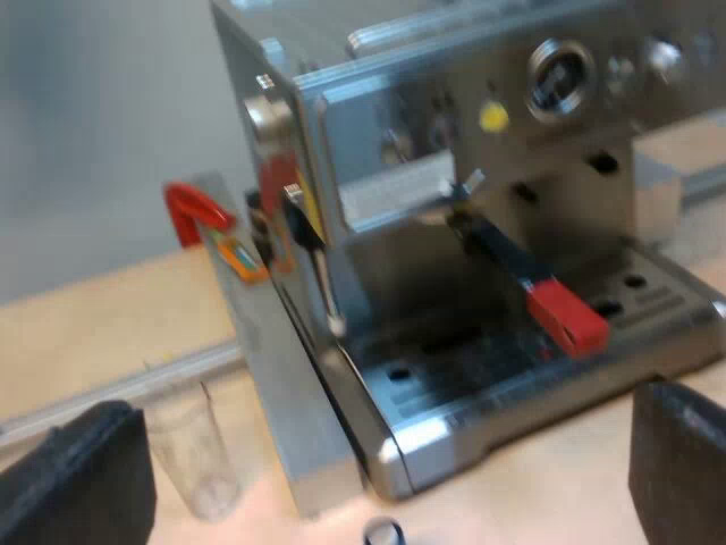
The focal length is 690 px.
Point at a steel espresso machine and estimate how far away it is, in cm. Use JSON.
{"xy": [455, 114], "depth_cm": 38.1}
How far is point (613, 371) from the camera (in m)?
0.53
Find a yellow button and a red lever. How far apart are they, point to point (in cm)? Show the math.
Yellow button: pixel (492, 114), depth: about 39.0 cm
Red lever: pixel (579, 329), depth: about 35.5 cm
Offset across the image: about 12.6 cm
Depth offset = 39.0 - 35.5 = 3.5 cm
Distance = sqrt(offset across the image^2 + depth offset^2) = sqrt(12.6^2 + 3.5^2) = 13.1 cm
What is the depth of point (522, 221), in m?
0.59
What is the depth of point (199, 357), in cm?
65.0
